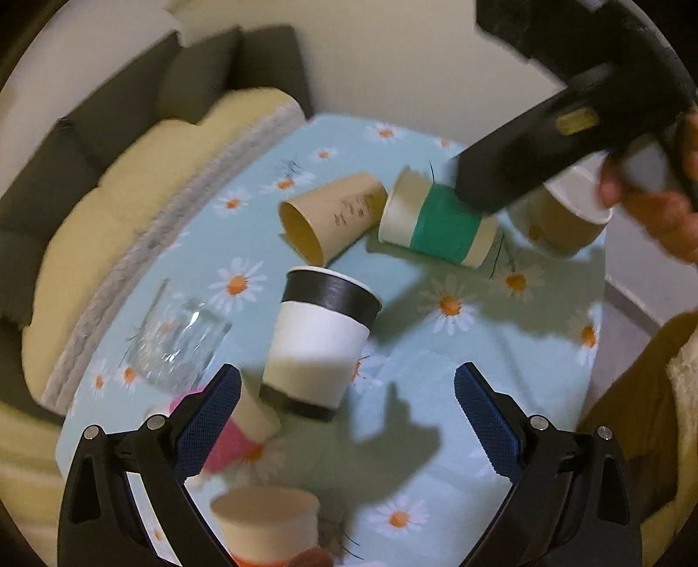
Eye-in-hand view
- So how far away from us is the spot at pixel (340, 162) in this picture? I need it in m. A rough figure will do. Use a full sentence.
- From where the picture was taken, the spot at pixel (340, 162) is about 0.34 m away.
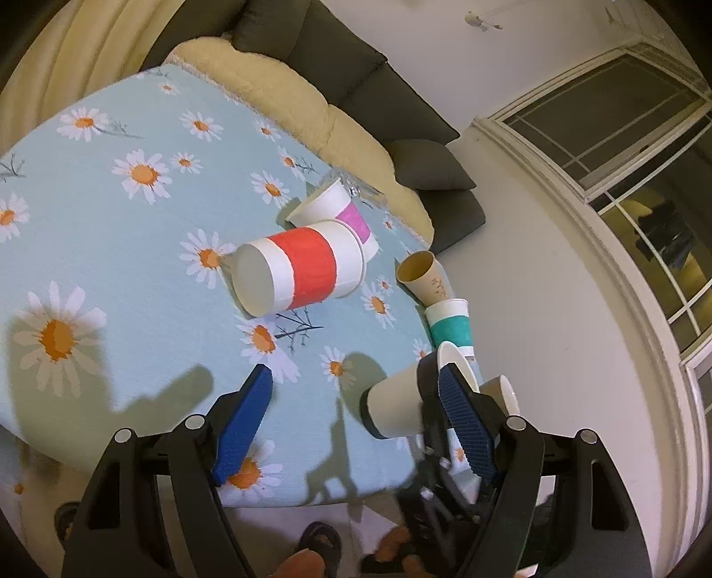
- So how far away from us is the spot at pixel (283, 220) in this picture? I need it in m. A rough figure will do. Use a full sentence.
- From where the picture was taken, the spot at pixel (283, 220) is about 0.29 m away.
